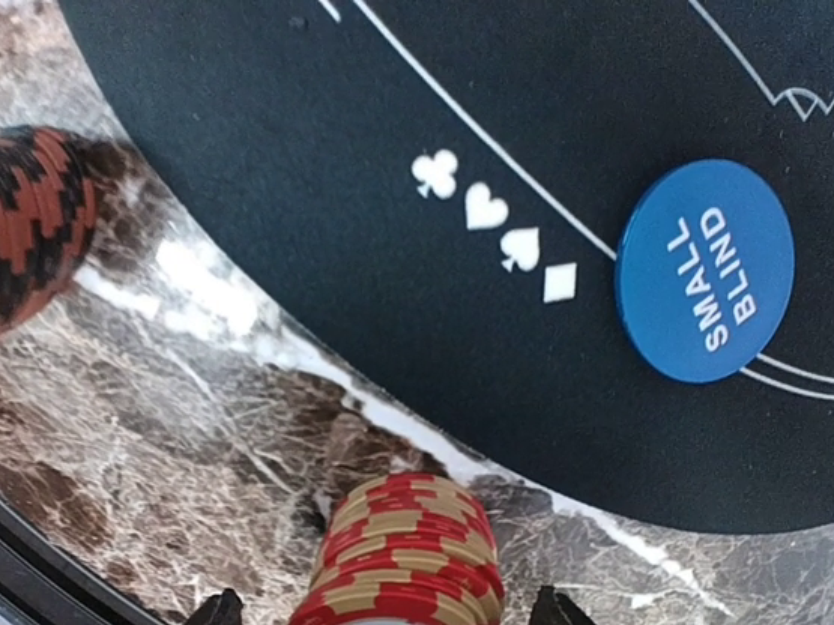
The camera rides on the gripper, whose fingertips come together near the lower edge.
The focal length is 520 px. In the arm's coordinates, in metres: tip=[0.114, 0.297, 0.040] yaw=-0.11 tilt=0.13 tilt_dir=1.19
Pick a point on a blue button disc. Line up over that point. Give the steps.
Blue button disc: at (705, 262)
Going straight down, the gripper lands at: (387, 622)
Offset right in the image: about 0.068 m
Offset up in the image: about 0.069 m
Image right, in the arm's axes = (cos(yaw), sin(yaw)) = (cos(-0.11), sin(-0.11)) = (0.994, -0.110)
Image up, in the arm's axes = (-sin(yaw), cos(yaw)) = (0.110, 0.994)
Move = offset right * image right + offset up * image up = 0.068 * (0.994, -0.110) + 0.069 * (0.110, 0.994) = (0.075, 0.061) m
New position = tip + move = (0.114, 0.297) + (0.075, 0.061) = (0.189, 0.358) m
Distance to move = sqrt(0.075^2 + 0.061^2) = 0.097 m
Lined up to begin with (within 0.02 m)? 0.097 >= 0.02, so no
